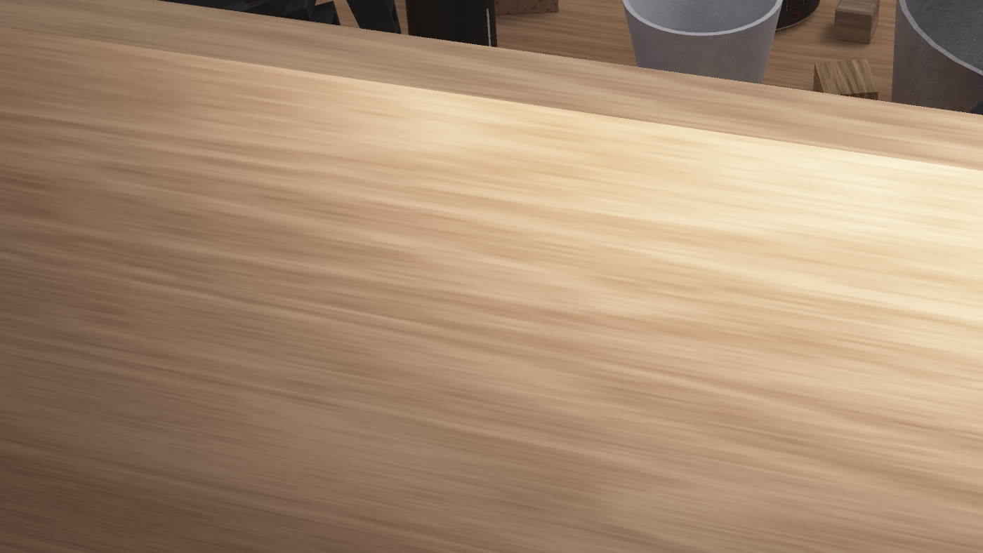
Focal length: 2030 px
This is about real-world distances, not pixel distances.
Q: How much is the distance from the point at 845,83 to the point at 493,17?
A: Straight line: 213 mm.
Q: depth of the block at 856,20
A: The block at 856,20 sits about 1214 mm away.
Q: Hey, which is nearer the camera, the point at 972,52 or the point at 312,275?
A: The point at 312,275 is nearer the lens.
